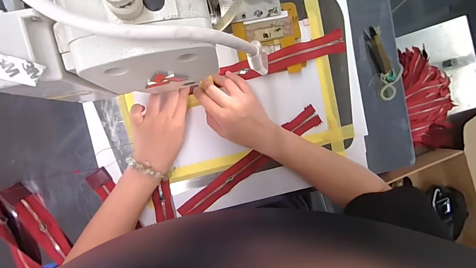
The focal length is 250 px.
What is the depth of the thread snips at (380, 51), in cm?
45.5
